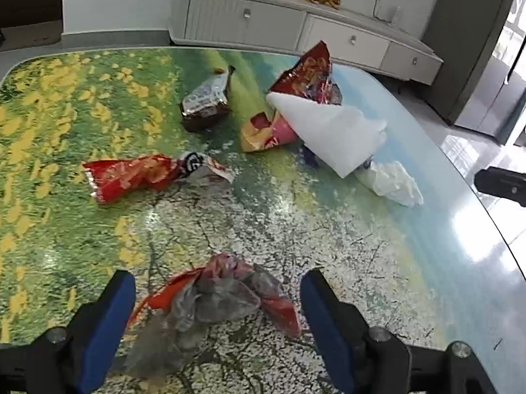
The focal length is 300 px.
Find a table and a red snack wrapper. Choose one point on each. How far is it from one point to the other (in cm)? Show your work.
Table: at (36, 169), depth ≈ 21.0 cm
Red snack wrapper: at (134, 176), depth ≈ 19.6 cm
Offset in the image plane ≈ 9.1 cm
Depth offset = 21.0 - 19.6 = 1.4 cm
Distance = √(offset in the image plane² + depth offset²) = √(9.1² + 1.4²) = 9.2 cm
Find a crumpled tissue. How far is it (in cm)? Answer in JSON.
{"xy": [394, 181], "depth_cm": 22.0}
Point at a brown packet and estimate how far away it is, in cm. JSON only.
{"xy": [205, 99], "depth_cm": 24.9}
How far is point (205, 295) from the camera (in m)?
0.144
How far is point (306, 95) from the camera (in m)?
0.294
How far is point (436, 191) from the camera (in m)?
0.276
